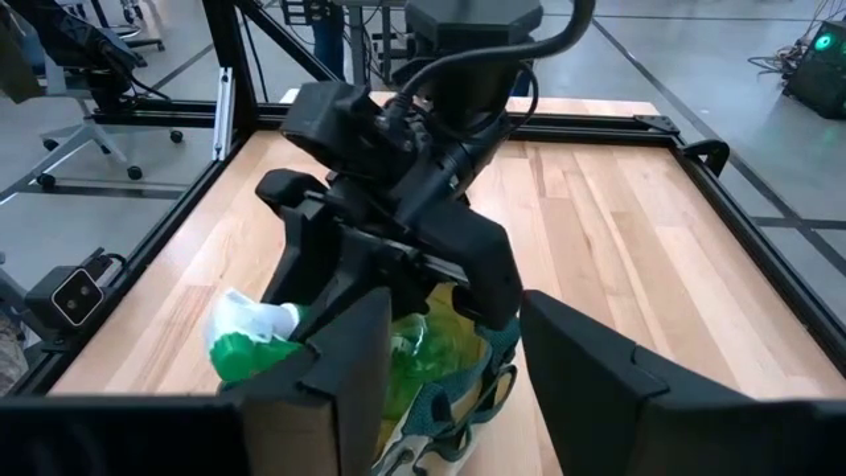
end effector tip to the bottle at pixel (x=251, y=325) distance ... 4.5 in
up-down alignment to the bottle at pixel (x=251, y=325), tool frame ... down: 1.8 in
